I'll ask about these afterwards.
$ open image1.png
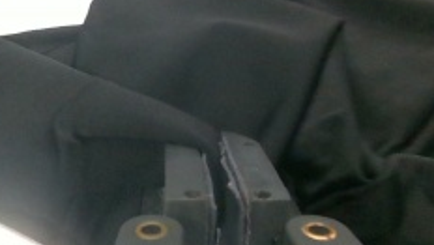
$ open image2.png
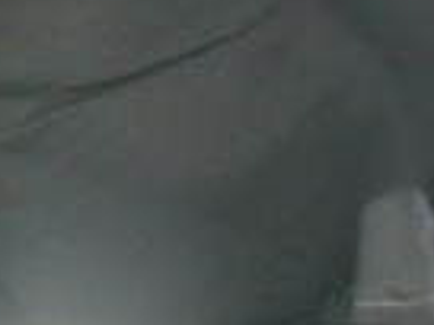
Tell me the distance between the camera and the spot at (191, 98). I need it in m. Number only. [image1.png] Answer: 0.141
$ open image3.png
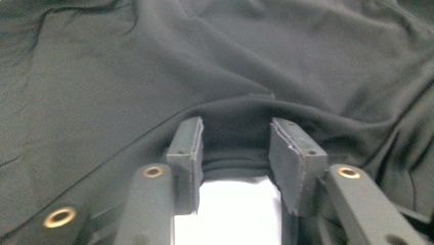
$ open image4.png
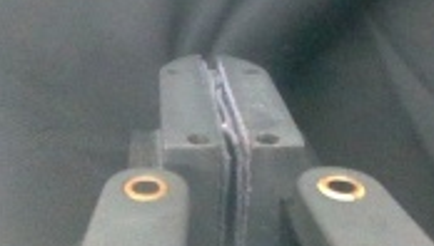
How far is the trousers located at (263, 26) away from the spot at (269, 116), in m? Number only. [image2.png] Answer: 0.021
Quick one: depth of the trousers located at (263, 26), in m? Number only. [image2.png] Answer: 0.130
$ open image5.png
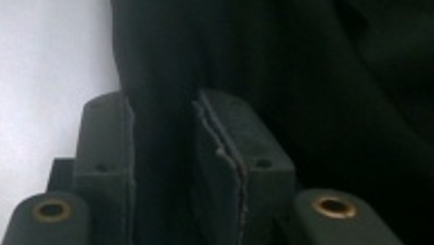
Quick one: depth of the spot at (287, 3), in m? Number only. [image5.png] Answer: 0.129
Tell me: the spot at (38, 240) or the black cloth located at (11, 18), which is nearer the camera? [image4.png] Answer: spot at (38, 240)
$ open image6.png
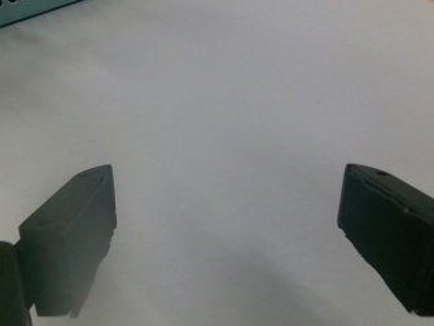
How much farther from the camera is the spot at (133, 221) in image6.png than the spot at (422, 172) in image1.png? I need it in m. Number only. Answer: 0.022
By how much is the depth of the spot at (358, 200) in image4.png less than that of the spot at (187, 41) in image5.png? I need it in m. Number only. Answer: 0.046
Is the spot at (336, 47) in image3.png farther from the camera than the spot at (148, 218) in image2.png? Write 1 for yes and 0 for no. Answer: 1
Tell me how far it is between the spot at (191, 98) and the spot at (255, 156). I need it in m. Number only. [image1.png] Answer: 0.053
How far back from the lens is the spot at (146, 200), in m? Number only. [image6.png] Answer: 0.166
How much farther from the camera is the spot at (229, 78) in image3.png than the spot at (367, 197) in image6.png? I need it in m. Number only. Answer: 0.035
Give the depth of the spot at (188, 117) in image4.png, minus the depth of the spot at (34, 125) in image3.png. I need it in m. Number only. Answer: -0.025
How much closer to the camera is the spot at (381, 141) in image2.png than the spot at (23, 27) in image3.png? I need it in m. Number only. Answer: 0.032
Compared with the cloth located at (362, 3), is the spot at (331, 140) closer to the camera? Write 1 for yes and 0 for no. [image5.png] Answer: 1
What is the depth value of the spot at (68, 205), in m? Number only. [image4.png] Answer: 0.136
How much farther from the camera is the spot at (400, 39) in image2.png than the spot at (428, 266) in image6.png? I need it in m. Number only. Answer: 0.051
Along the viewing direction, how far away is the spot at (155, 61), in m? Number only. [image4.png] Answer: 0.153
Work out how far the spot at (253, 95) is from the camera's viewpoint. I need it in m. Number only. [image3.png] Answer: 0.117
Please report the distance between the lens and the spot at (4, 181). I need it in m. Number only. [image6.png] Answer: 0.175
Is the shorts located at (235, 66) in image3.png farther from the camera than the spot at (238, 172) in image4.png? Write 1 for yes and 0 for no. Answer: 1
